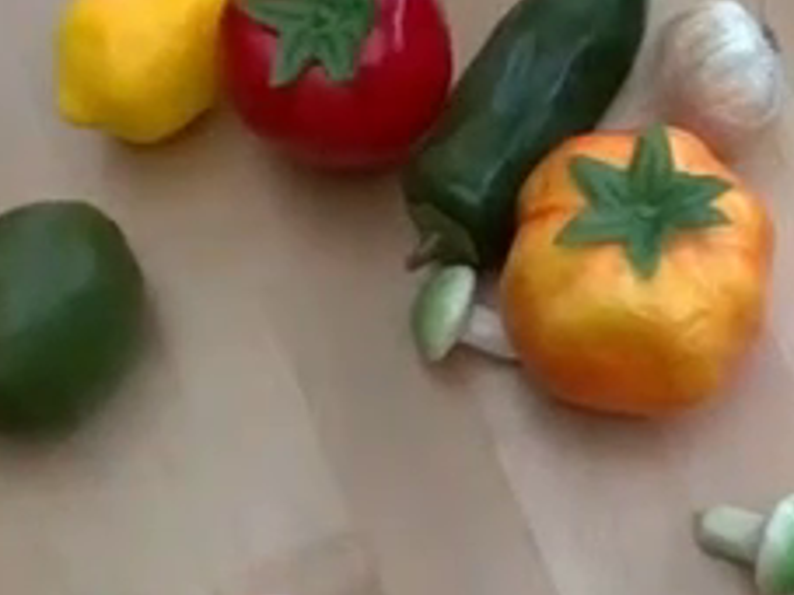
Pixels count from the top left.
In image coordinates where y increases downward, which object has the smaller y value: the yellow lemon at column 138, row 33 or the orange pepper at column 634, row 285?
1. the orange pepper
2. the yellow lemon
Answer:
2
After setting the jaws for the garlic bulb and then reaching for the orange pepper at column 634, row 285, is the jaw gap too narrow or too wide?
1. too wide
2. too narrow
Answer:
2
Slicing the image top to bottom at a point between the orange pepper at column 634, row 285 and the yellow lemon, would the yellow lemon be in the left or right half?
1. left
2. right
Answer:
1
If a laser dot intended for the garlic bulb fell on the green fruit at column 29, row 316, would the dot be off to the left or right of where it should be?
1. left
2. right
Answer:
1
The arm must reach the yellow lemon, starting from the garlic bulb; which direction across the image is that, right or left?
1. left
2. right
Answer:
1
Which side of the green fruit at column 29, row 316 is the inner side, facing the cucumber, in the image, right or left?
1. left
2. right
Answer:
2
